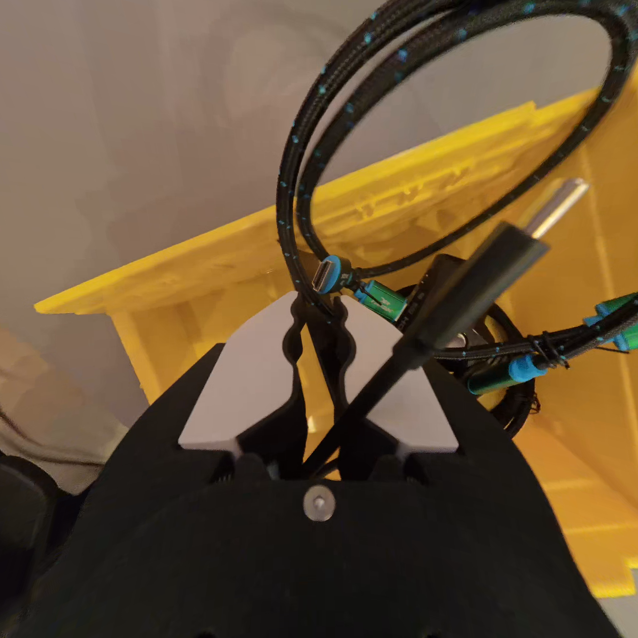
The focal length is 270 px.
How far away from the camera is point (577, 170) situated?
12.7cm

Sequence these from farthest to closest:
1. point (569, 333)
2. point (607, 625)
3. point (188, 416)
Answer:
point (569, 333) > point (188, 416) > point (607, 625)

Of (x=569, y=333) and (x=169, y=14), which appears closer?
(x=569, y=333)

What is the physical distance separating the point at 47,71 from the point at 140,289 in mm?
238

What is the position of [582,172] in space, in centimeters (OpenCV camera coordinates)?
(12.3, -6.9, 12.5)

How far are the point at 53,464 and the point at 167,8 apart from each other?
485 millimetres

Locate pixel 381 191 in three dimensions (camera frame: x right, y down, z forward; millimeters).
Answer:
(28, -57, 120)

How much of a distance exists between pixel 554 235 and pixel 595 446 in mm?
127

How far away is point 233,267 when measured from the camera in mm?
172

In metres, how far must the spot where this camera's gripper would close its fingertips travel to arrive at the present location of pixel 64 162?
0.27

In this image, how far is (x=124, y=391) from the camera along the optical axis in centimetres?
27.2

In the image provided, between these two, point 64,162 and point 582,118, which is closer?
point 582,118

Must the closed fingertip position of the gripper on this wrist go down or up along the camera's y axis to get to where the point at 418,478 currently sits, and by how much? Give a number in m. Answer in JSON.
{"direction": "down", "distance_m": 0.046}

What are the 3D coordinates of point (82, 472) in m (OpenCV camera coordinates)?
(-0.310, 0.200, 0.351)

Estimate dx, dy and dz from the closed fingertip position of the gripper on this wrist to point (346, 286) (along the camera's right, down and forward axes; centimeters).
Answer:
(1.5, -0.7, 0.2)

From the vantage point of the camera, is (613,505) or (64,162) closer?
(613,505)

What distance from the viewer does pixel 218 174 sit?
217 millimetres

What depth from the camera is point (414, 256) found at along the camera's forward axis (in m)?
0.18

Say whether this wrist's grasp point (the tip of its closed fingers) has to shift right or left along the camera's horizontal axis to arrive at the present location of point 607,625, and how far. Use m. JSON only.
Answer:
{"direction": "right", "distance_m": 0.043}

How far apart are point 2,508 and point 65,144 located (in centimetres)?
31.9

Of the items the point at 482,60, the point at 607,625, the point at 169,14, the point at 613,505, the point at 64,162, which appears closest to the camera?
the point at 607,625

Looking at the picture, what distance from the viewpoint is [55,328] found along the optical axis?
0.27m

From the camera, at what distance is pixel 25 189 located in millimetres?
246

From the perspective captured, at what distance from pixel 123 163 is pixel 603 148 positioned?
1.031ft

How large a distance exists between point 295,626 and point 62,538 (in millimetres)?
396

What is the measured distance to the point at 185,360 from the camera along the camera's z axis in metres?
0.23

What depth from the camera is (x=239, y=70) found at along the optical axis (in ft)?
0.66
